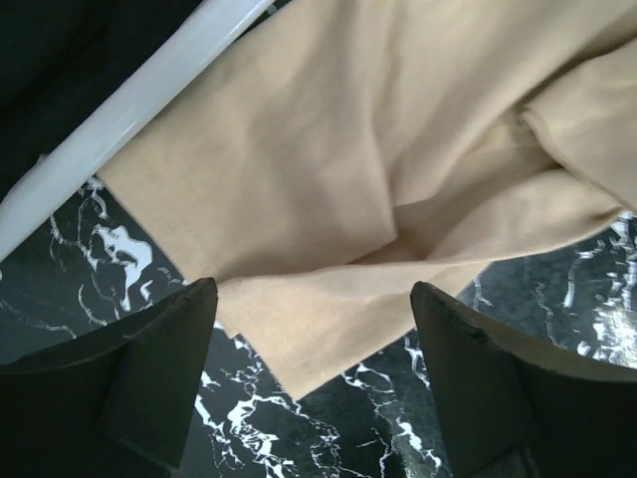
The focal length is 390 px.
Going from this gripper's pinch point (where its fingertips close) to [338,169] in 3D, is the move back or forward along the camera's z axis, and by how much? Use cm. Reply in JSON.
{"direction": "forward", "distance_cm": 6.6}

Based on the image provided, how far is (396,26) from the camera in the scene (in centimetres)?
21.0

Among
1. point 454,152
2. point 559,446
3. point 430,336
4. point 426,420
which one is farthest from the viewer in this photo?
point 426,420

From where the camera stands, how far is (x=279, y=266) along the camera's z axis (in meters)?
0.253

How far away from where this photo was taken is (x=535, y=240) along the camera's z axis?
20.2 centimetres

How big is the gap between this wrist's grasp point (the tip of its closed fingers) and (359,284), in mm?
68

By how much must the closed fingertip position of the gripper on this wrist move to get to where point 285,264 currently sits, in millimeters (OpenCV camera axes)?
(-21, -5, 104)

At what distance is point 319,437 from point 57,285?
21.3 centimetres

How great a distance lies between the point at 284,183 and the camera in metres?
0.236

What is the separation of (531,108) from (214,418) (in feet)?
0.944

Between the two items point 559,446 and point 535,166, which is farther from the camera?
point 535,166

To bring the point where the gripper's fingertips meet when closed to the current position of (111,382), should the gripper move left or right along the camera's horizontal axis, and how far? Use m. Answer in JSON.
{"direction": "left", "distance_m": 0.039}

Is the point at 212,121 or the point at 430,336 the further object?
the point at 212,121

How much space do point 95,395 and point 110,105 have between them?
10.5cm

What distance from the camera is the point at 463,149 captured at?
21.3cm

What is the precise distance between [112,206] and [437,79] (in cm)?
20.8

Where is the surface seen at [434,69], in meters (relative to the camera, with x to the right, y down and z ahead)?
(0.064, -0.096, 0.214)

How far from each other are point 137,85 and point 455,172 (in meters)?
0.183

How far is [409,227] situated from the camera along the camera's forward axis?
246 mm

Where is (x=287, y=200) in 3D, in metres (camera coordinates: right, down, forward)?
(-0.020, -0.026, 0.240)

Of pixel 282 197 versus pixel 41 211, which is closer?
pixel 41 211

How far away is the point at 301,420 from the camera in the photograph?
0.936ft

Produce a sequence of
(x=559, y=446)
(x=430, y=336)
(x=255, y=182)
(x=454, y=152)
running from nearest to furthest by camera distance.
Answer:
1. (x=559, y=446)
2. (x=430, y=336)
3. (x=454, y=152)
4. (x=255, y=182)

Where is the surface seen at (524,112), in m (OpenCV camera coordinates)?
(0.112, -0.072, 0.211)

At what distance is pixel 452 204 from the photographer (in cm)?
24.7

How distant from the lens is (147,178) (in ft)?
0.710

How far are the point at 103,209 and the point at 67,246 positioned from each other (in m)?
0.035
